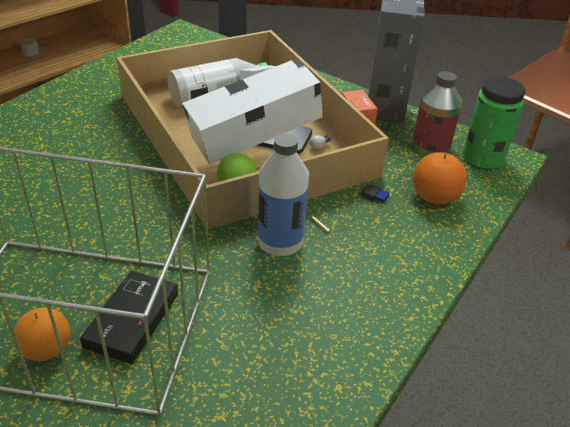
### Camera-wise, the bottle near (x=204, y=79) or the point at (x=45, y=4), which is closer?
That would be the bottle near (x=204, y=79).

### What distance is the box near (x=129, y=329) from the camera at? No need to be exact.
The depth is 76 cm.

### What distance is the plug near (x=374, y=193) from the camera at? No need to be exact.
The plug near (x=374, y=193) sits about 98 cm away.

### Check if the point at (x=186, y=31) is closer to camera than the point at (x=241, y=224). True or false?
False

